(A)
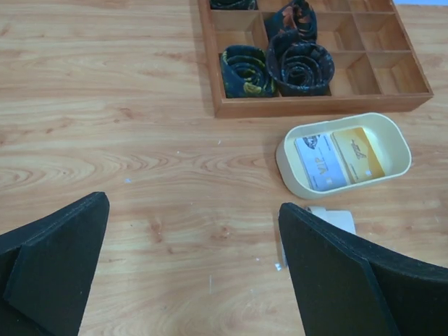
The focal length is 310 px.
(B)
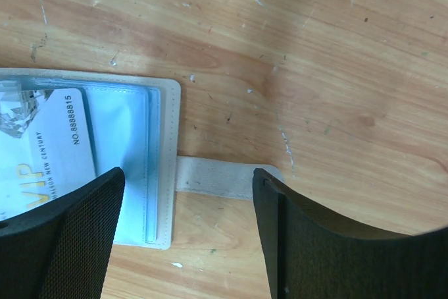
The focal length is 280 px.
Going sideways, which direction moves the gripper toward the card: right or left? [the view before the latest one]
right
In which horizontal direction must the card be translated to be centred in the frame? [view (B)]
right
